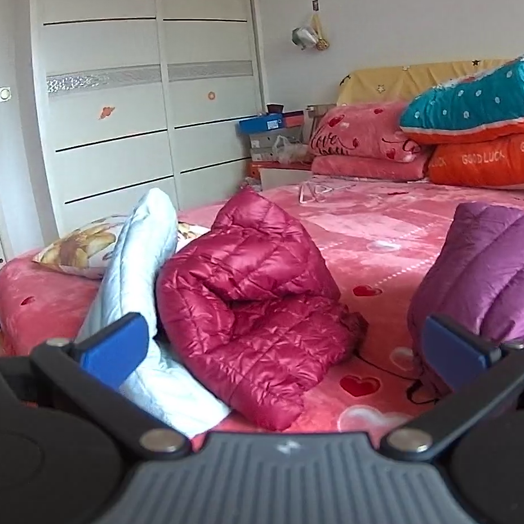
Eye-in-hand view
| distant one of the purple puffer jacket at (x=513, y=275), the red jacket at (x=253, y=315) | The red jacket |
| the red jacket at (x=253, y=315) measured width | 24.6 cm |
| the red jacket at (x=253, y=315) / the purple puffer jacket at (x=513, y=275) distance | 34.0 cm |
